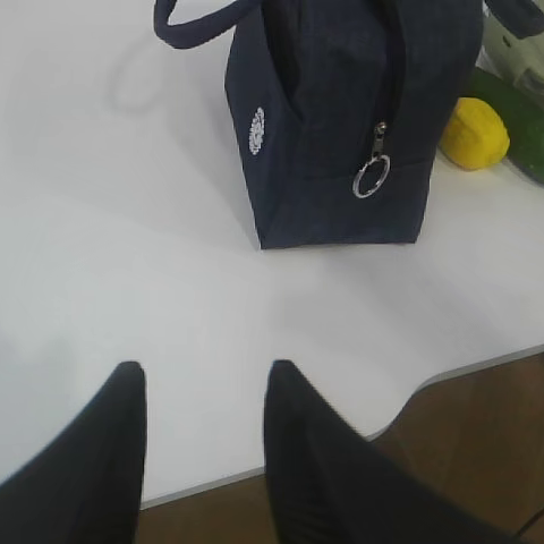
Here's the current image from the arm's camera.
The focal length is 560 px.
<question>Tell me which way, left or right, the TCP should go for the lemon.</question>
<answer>right</answer>
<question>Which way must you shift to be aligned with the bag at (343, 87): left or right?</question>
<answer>right</answer>
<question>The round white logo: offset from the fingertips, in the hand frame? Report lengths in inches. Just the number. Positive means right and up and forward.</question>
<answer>(+2, +1, +13)</answer>
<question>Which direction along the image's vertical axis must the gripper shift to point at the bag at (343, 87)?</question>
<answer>up</answer>
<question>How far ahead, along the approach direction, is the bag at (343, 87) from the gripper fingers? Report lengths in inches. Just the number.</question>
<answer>9</answer>
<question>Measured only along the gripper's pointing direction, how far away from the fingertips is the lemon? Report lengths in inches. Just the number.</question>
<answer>14</answer>
